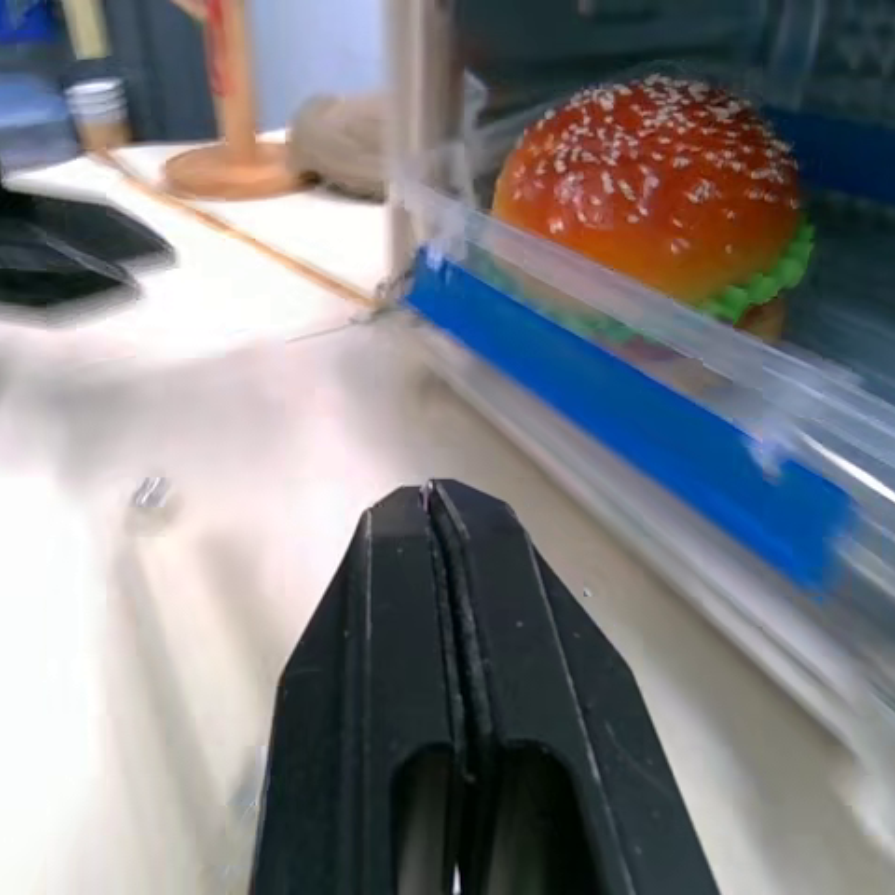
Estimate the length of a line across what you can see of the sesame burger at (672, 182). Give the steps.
True span ~ 9.5 cm
Endpoints: (537, 121), (812, 245)
Apparent span = sqrt((812 - 537)**2 + (245 - 121)**2) = 302 px
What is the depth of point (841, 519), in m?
0.138
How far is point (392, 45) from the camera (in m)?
0.267
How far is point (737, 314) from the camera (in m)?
0.218
